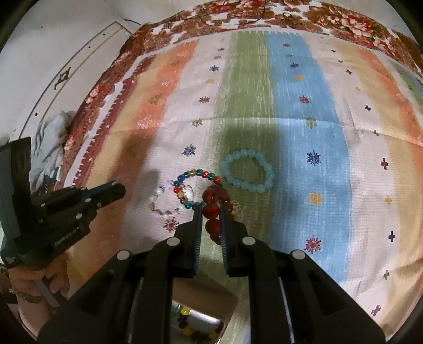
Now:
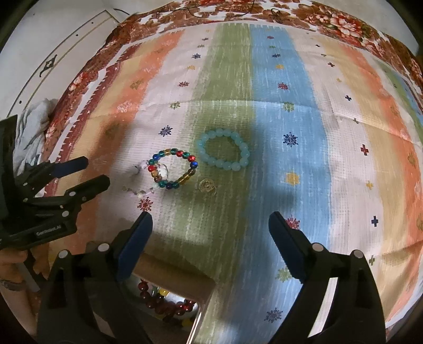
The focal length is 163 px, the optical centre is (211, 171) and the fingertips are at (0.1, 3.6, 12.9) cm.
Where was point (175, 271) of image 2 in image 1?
[200, 289]
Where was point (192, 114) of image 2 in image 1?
[215, 132]
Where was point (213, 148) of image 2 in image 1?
[238, 168]
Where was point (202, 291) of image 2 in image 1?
[225, 307]
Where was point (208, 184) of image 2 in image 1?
[234, 206]
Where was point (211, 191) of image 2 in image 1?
[237, 213]
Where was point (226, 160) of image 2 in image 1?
[251, 182]
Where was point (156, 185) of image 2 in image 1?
[182, 207]
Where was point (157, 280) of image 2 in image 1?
[183, 298]
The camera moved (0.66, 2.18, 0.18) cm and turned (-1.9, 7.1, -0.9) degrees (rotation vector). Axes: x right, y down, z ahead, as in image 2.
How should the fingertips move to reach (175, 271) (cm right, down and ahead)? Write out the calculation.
In image 1: (200, 289)
Lens distortion: too large to triangulate
Estimated depth ≈ 16.0 cm
Right of the camera ≈ -4.2 cm
Down from the camera ≈ 11.7 cm
From the fingertips = (right, down, depth) − fingertips = (-4.2, 11.7, 16.0) − (0.1, 3.6, 12.9) = (-4.3, 8.1, 3.1) cm
Would the fingertips close on that exact spot? no
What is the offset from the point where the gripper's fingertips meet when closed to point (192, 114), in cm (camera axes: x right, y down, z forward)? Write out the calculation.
In image 1: (215, 132)
Lens distortion: too large to triangulate
Estimated depth ≈ 25.1 cm
Right of the camera ≈ -3.0 cm
Down from the camera ≈ -9.2 cm
From the fingertips = (right, down, depth) − fingertips = (-3.0, -9.2, 25.1) − (0.1, 3.6, 12.9) = (-3.1, -12.8, 12.2) cm
Would the fingertips close on that exact spot? no
